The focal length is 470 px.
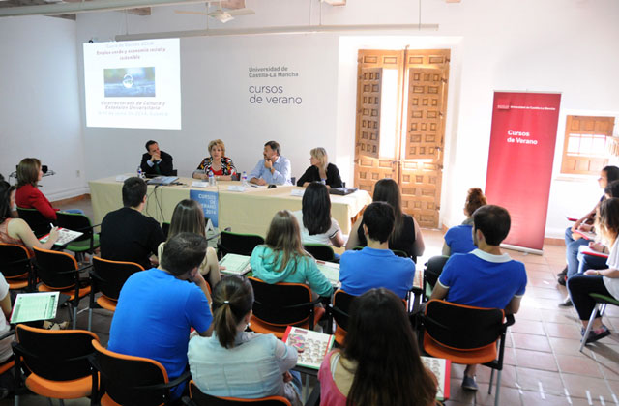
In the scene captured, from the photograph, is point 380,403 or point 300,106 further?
point 300,106

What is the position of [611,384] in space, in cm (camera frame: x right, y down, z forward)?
(201, 120, 309)

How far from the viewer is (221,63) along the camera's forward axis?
7.36 m

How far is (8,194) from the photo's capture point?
3229 mm

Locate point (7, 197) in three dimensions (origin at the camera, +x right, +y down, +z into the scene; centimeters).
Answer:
(-208, -4, 321)

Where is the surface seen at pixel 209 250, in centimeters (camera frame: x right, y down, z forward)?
(-63, 30, 292)

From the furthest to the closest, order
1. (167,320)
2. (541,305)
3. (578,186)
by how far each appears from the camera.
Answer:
(578,186) → (541,305) → (167,320)

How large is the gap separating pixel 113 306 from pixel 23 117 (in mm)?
5847

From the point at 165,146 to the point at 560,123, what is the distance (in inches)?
237

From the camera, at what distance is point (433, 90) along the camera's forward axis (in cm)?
664

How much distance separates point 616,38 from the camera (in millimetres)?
5688

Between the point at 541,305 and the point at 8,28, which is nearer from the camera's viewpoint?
the point at 541,305

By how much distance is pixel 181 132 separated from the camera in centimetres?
778

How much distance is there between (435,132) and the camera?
6793 mm

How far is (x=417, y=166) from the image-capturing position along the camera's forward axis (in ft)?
23.1

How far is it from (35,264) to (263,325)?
1724 mm

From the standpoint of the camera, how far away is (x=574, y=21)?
576 cm

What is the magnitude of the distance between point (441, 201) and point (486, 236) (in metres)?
4.61

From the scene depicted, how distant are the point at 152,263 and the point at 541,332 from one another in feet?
10.3

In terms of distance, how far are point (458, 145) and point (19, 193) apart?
5249 mm

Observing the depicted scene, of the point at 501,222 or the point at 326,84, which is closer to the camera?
the point at 501,222

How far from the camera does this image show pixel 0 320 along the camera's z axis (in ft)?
7.62

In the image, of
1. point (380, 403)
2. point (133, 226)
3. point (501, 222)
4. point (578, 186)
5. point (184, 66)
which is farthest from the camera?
point (184, 66)
